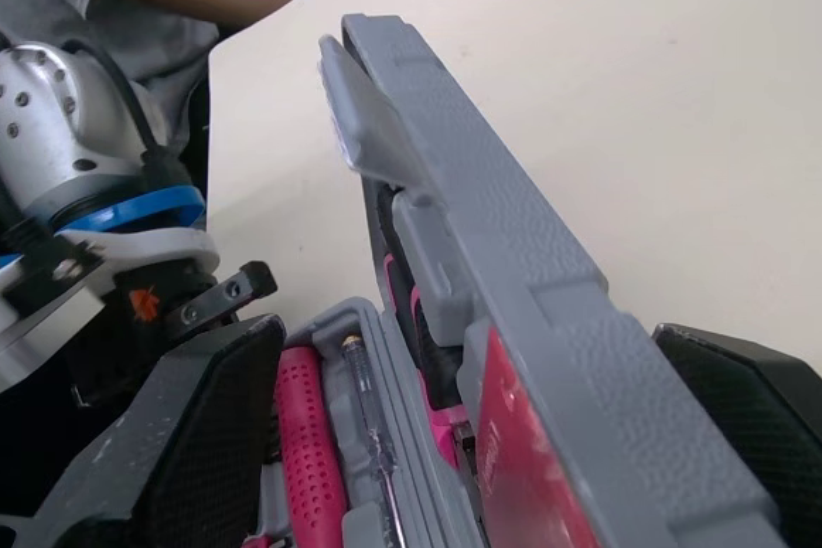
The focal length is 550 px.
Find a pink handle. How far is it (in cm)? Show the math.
Location: (317, 497)
Endpoints: (284, 463), (335, 455)
Apparent size = √((335 − 284)² + (463 − 455)²) = 52 px
Actual size ≈ 2.1 cm
Depth = focal length × actual size / apparent size = 550 × 2.1 / 52 = 22.2 cm
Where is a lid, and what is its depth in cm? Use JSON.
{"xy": [621, 509], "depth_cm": 5.4}
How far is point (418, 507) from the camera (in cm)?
19.7
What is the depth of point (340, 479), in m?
0.22
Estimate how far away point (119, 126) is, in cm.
22.3
